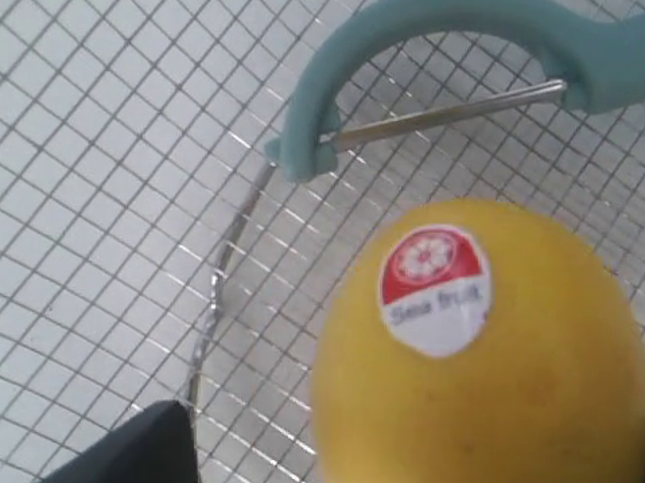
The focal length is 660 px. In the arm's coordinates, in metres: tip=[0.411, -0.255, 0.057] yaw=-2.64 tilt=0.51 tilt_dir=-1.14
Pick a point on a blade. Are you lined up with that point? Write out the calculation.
Blade: at (443, 112)
Spot straight below the gripper: (416, 445)
Offset right in the picture ≈ 0.007 m
Offset up in the picture ≈ 0.069 m
Picture right, in the arm's axes = (cos(yaw), sin(yaw)) = (cos(-2.64), sin(-2.64)) = (-0.877, -0.481)
Picture up, in the arm's axes = (-sin(yaw), cos(yaw)) = (0.481, -0.877)
Move = offset right * picture right + offset up * picture up = 0.007 * (-0.877, -0.481) + 0.069 * (0.481, -0.877) = (0.027, -0.064) m
New position = tip + move = (0.411, -0.255) + (0.027, -0.064) = (0.438, -0.319) m
Distance to move = sqrt(0.027^2 + (-0.064)^2) = 0.069 m
Lined up (within 0.02 m)? 0.069 >= 0.02, so no
